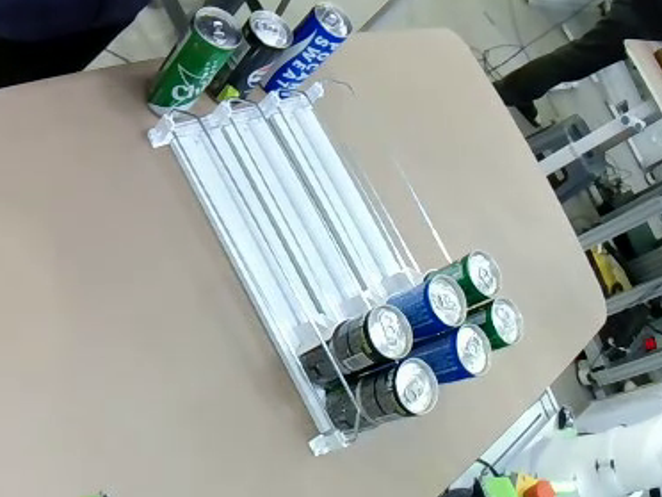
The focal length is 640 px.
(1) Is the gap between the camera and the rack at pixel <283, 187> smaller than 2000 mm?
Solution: Yes
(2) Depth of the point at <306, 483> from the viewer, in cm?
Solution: I'd say 61.4 cm.
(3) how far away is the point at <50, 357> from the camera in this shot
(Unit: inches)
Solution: I'd estimate 20.2 in.
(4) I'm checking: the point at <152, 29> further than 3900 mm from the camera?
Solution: No
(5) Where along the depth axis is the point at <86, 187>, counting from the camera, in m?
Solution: It's roughly 0.597 m from the lens.
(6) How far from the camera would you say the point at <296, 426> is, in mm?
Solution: Estimated at 632 mm.
